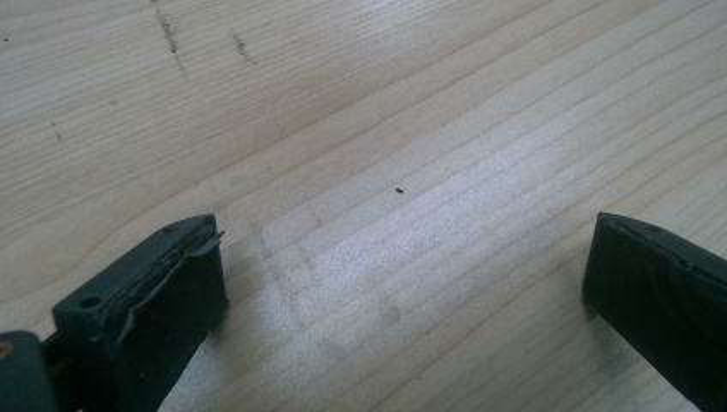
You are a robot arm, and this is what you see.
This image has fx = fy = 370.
[request] How far into the scene is the spot at pixel (407, 60), counting from the camera, in centimeters?
[reply] 12.8 cm
[request] What's the range from the camera to the spot at pixel (222, 186), in centimeters?
[reply] 11.0 cm
[request] Find the depth of the spot at pixel (580, 186). Report lengths in centimeters.
[reply] 11.2 cm
[request] I'd like to know which is nearer the camera: the spot at pixel (131, 146) or the spot at pixel (684, 368).
[reply] the spot at pixel (684, 368)
[request] In terms of distance from the camera, does the spot at pixel (388, 237) exceed the spot at pixel (115, 69)? (Y/N)
[reply] N
